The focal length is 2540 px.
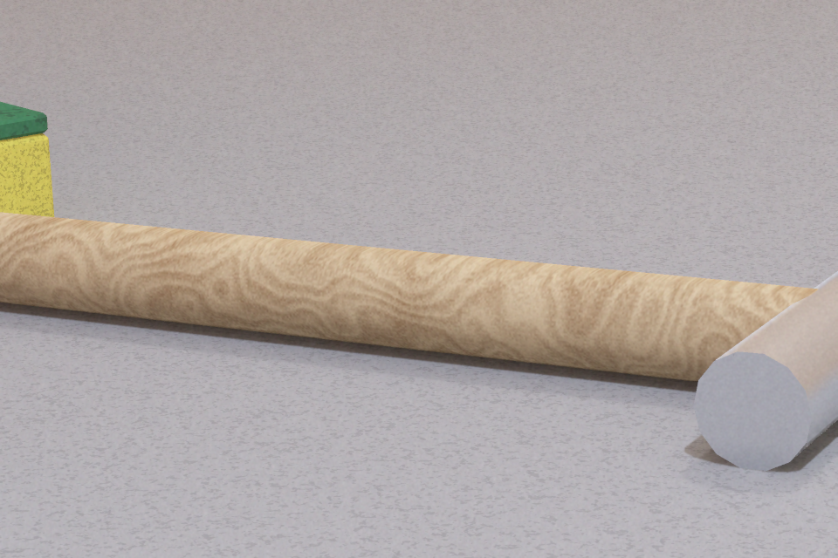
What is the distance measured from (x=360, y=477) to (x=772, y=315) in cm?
10.7

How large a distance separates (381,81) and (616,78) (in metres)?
0.094

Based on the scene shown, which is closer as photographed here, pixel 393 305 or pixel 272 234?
pixel 393 305

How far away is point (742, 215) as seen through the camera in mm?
776

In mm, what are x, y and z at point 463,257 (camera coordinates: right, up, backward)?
(11, 5, -635)

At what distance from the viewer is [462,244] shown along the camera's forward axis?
75.4 cm

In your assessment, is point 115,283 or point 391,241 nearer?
point 115,283

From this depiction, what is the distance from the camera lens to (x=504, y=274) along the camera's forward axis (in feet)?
2.045

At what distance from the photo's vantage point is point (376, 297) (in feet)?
2.084

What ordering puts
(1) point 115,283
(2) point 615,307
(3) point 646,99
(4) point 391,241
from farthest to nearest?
(3) point 646,99, (4) point 391,241, (1) point 115,283, (2) point 615,307

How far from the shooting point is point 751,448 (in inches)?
21.58

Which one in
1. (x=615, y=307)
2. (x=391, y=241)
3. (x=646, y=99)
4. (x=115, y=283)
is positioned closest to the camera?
(x=615, y=307)

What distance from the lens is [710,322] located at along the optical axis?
59.4 centimetres

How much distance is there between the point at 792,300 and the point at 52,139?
411mm

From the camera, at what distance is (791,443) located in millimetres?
543

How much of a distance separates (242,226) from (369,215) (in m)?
0.040

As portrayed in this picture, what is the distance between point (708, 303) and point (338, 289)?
0.099m

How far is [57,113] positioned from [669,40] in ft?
0.900

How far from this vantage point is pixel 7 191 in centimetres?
78.6

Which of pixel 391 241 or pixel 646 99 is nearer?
pixel 391 241

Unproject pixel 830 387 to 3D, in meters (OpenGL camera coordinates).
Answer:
(0.089, -0.024, -0.551)

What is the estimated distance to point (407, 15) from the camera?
1186 millimetres

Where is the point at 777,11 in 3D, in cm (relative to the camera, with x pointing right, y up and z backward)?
(16.3, 12.2, -115.6)
